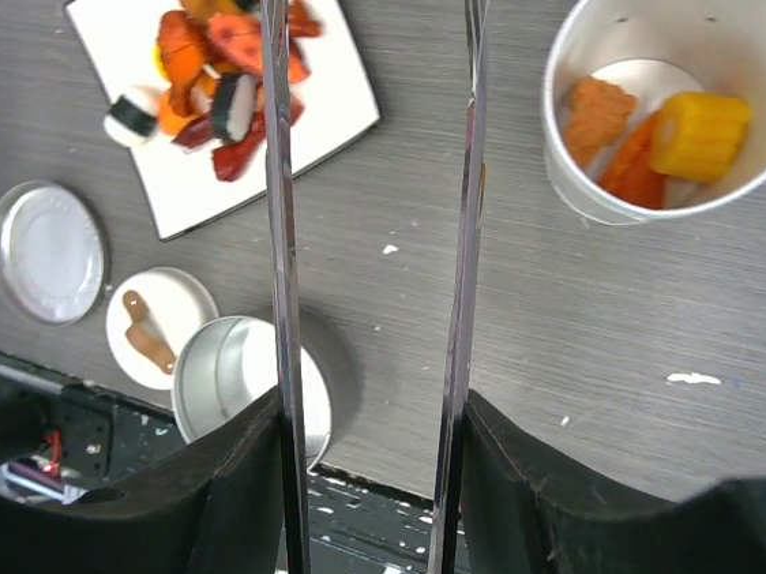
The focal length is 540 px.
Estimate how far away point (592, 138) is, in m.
0.328
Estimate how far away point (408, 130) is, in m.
0.398
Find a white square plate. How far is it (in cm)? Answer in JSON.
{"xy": [117, 30], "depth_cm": 43.9}
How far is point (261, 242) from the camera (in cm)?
44.7
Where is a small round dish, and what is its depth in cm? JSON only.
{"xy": [44, 246], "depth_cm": 51.6}
